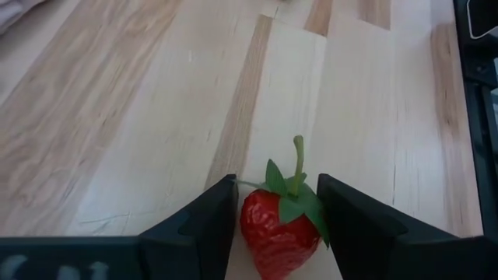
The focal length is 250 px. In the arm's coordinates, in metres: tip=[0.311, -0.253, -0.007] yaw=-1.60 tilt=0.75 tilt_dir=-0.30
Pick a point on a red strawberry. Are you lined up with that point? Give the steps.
Red strawberry: pixel (279, 229)
Going straight down, the gripper lands at: (274, 186)
Error right in the image ≈ -0.003 m
Error up in the image ≈ -0.018 m
Image right, in the arm's axes = (cos(yaw), sin(yaw)) = (cos(-1.60), sin(-1.60)) = (-0.029, -1.000)
Image up, in the arm's axes = (-sin(yaw), cos(yaw)) = (1.000, -0.029)
Move = error right × image right + error up × image up = -0.003 × (-0.029, -1.000) + (-0.018) × (1.000, -0.029) = (-0.018, 0.004) m
New position = tip + move = (0.311, -0.253) + (-0.018, 0.004) = (0.293, -0.249) m
Length of the move = √((-0.018)² + 0.004²) = 0.018 m
Lined up (within 0.02 m)? 0.018 < 0.02, so yes
